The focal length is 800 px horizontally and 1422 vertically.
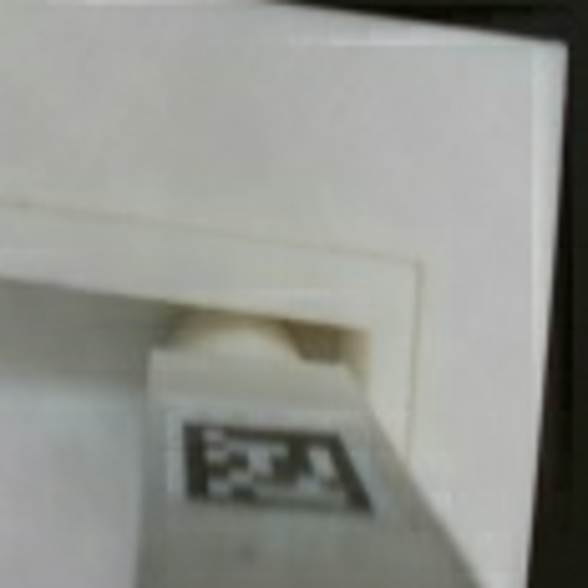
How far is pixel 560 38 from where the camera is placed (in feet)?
0.504

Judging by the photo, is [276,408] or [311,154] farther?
[311,154]

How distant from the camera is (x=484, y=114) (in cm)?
12.3

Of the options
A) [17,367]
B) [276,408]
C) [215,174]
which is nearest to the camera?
[276,408]

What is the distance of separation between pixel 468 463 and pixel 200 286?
0.044 metres

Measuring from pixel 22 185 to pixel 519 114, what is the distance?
7.4 centimetres

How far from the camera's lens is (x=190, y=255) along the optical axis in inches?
4.69

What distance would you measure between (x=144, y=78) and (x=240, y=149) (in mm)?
15

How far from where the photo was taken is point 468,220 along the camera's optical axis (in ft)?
0.407

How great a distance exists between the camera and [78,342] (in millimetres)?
144

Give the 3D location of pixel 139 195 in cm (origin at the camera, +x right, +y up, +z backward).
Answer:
(-2.3, 0.8, -11.7)

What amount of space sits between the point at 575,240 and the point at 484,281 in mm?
41

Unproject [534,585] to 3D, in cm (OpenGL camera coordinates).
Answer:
(4.7, -3.2, -16.3)

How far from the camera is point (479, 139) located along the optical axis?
0.405ft

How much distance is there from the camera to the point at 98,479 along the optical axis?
0.146 metres

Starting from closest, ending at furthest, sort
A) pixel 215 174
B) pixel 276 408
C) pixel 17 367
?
pixel 276 408
pixel 215 174
pixel 17 367

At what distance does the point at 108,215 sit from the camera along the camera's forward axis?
11.7cm

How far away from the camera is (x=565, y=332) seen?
159 mm

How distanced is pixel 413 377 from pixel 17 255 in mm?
61

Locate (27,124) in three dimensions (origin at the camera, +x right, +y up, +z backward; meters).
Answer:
(-0.039, 0.014, -0.114)

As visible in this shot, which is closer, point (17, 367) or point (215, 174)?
point (215, 174)

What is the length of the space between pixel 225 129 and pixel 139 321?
0.036 metres

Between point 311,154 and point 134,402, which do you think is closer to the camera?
point 311,154
